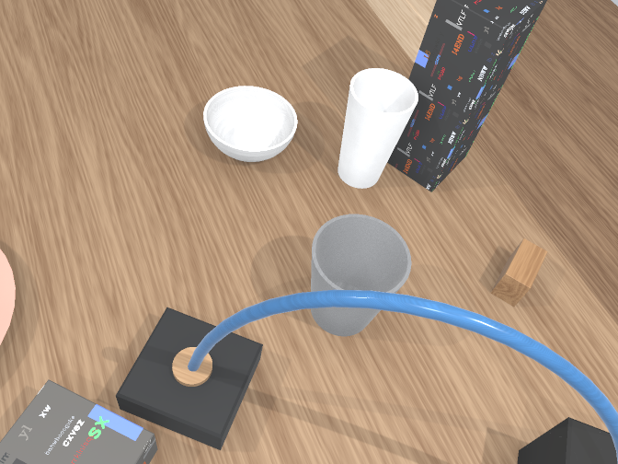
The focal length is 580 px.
Straight-line distance, the cup at (356,266) to the block at (519,272): 153 mm.
The bowl at (249,122) lies at roughly 648 mm from the camera.
From the viewpoint of this photo, the block at (519,272) is 541 mm away.
Along the camera's viewing axis, the cup at (356,266) is 526 mm out.
The estimated depth of the spot at pixel (217,41) from the camera is 733 mm.
The camera sees the spot at pixel (557,244) at a depth of 1786 mm.
Seen from the camera, the spot at pixel (414,87) lies at a depth of 555 mm.
